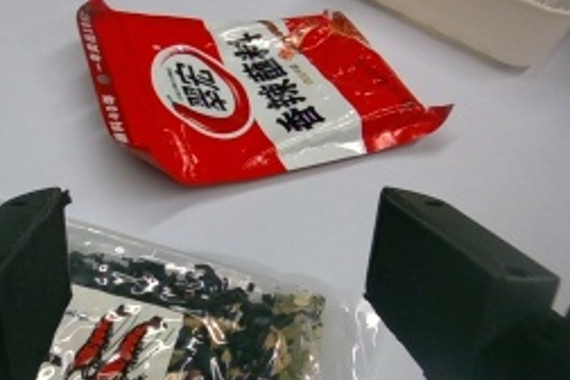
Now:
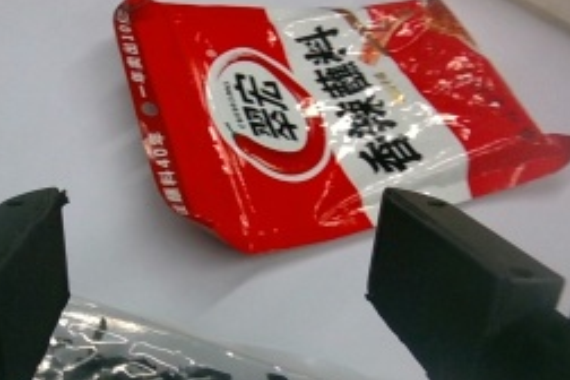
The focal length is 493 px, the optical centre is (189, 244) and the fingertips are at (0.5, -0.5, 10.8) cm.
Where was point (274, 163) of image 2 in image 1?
[207, 125]
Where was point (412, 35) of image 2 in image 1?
[320, 38]
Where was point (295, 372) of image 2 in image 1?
[222, 266]
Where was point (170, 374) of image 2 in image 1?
[115, 262]
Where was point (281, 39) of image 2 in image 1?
[215, 41]
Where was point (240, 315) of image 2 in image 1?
[179, 231]
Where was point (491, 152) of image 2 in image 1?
[380, 117]
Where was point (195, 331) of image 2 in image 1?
[141, 237]
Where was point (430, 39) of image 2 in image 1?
[334, 41]
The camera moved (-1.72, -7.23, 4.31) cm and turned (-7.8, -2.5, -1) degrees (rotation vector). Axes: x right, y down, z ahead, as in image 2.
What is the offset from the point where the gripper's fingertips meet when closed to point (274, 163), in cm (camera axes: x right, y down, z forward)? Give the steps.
Same point in image 1: (207, 125)
Lens distortion: small
Corrected for the turn = (207, 125) rotated by (7.8, 2.5, 1) degrees = (233, 51)
Parallax in y = 51 - 163 = -112 px
Pixels from centre = 51 - 244 = -193 px
Depth = (focal length * move down - pixels from centre * move ahead) / parallax = (493 * (-7.23) - (-193) * 4.31) / (-112) = (-3564.39 - (-831.83)) / (-112) = -2732.56 / (-112) = 24.4 cm
Right of the camera = (x - centre x) * depth / focal length = (274 - 189) * 24.4 / 493 = 4.2 cm
Down from the camera = (y - centre y) * depth / focal length = (163 - 244) * 24.4 / 493 = -4.0 cm
Offset = (right, down, depth) - fingertips = (4.2, -4.0, 24.4) - (0.5, -0.5, 10.8) = (3.7, -3.5, 13.6) cm
Would closing now pinch that exact spot? no
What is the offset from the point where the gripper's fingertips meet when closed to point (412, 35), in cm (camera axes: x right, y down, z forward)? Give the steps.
Same point in image 1: (320, 38)
Lens distortion: small
Corrected for the turn = (320, 38) rotated by (7.8, 2.5, 1) degrees = (358, -47)
Parallax in y = -47 - 35 = -82 px
Pixels from centre = -47 - 244 = -291 px
Depth = (focal length * move down - pixels from centre * move ahead) / parallax = (493 * (-7.23) - (-291) * 4.31) / (-82) = (-3564.39 - (-1254.21)) / (-82) = -2310.18 / (-82) = 28.2 cm
Right of the camera: about 12.9 cm
Down from the camera: about -12.1 cm
Offset = (right, down, depth) - fingertips = (12.9, -12.1, 28.2) - (0.5, -0.5, 10.8) = (12.4, -11.6, 17.4) cm
Would closing now pinch that exact spot? no
